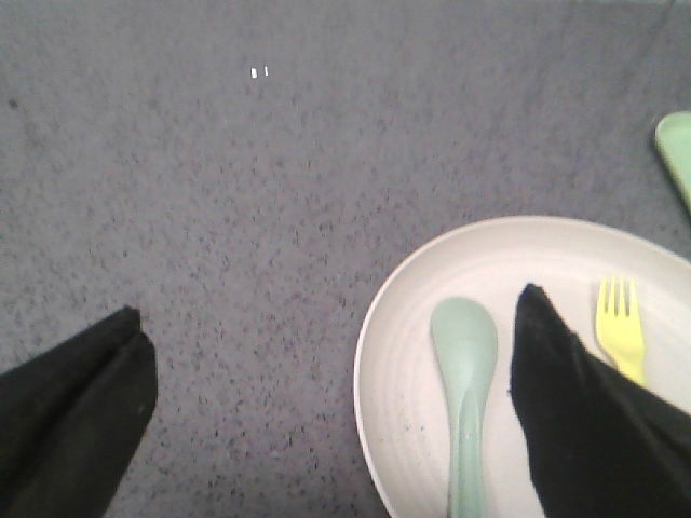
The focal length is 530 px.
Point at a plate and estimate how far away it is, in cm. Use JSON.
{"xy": [410, 356], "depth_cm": 29.6}
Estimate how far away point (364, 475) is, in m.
0.259
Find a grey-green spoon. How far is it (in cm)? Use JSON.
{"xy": [465, 366], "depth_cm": 28.2}
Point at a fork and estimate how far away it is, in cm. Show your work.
Pixel: (620, 329)
Edges: (596, 335), (642, 329)
Span in the image = √((642 − 596)² + (335 − 329)²) = 46 px
Physical span ≈ 2.6 cm
Depth = focal length × physical span / span in the image = 530 × 2.6 / 46 = 30.0 cm
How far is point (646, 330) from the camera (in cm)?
30.7
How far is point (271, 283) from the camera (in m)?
0.330
